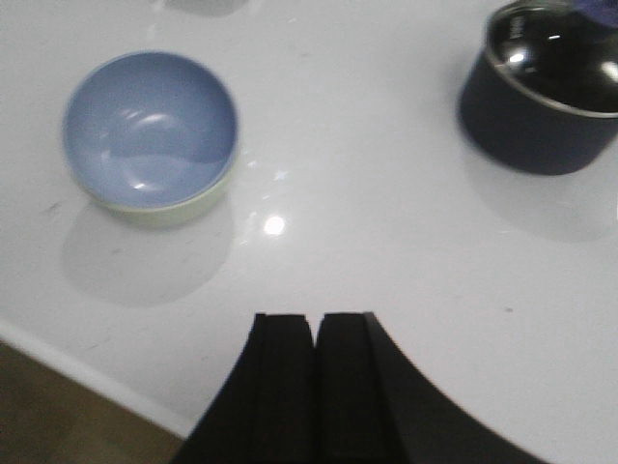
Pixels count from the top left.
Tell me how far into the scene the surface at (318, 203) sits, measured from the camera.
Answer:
Depth: 17.7 inches.
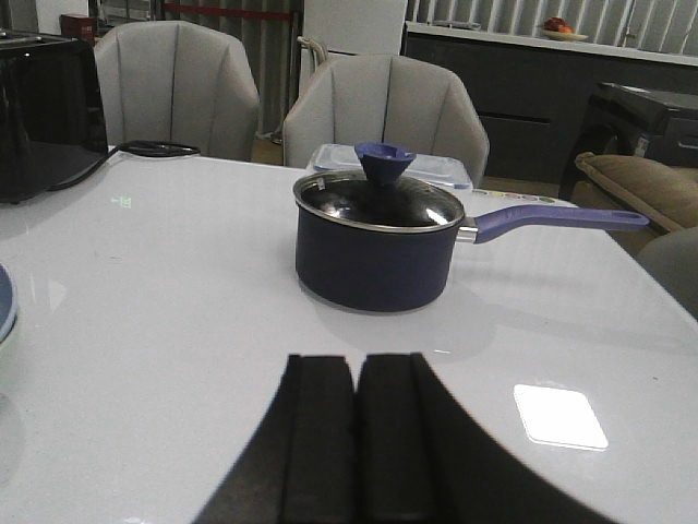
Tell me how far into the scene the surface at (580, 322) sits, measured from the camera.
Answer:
Depth: 21.5 inches.
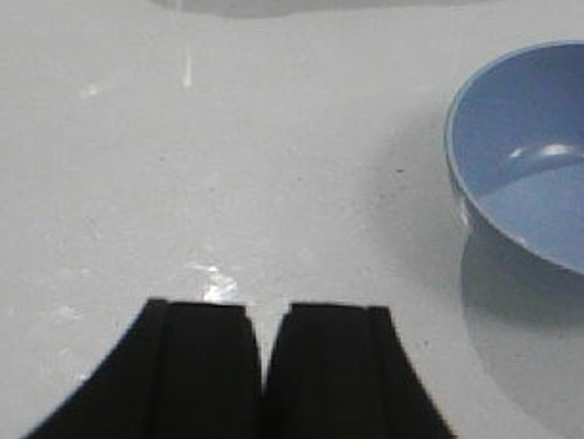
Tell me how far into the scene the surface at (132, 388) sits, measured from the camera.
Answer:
Depth: 3.7 inches.
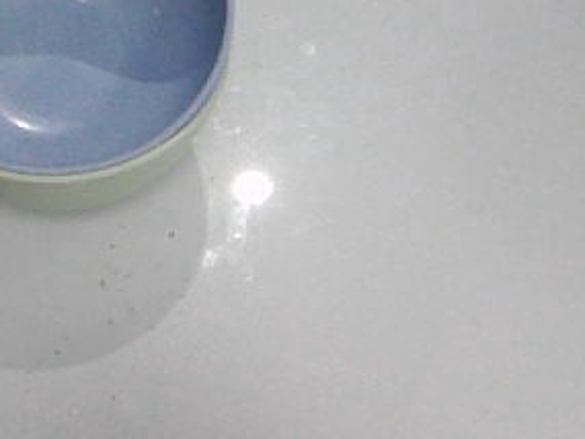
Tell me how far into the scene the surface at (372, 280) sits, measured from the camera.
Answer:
Depth: 16.4 inches.
